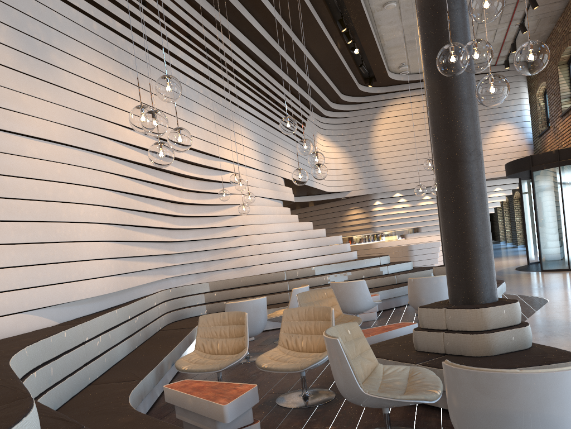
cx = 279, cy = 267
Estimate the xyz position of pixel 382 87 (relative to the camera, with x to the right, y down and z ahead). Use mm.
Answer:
(3211, -5643, 15407)

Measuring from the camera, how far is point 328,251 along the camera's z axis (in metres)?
9.83

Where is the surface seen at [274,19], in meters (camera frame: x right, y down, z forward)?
(-0.10, -4.65, 9.24)

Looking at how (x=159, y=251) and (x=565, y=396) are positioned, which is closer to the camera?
(x=565, y=396)

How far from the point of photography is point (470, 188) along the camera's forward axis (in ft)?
12.5

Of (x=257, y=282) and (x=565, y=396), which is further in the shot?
(x=257, y=282)

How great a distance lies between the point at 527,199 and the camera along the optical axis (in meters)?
13.9

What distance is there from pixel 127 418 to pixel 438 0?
148 inches

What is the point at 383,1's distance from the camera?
33.6 feet

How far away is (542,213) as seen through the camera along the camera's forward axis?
11.6 meters

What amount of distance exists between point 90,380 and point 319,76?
34.9 feet

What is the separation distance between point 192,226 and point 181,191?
71 cm

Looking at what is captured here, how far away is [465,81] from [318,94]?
10.4 metres

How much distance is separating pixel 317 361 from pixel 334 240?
20.7ft

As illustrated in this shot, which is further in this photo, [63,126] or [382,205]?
[382,205]

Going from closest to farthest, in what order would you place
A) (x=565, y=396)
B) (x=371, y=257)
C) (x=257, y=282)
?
(x=565, y=396), (x=257, y=282), (x=371, y=257)

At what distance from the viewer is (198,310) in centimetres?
813

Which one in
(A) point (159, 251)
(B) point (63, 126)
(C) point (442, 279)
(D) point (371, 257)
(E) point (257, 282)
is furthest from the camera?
(D) point (371, 257)

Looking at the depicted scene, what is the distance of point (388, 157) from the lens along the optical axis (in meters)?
15.8

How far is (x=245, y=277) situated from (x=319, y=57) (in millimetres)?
6384

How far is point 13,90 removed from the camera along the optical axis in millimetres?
4052

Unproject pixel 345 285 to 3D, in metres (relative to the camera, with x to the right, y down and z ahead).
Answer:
(0.91, 0.24, 6.83)

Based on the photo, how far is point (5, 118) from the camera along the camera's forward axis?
12.8 ft
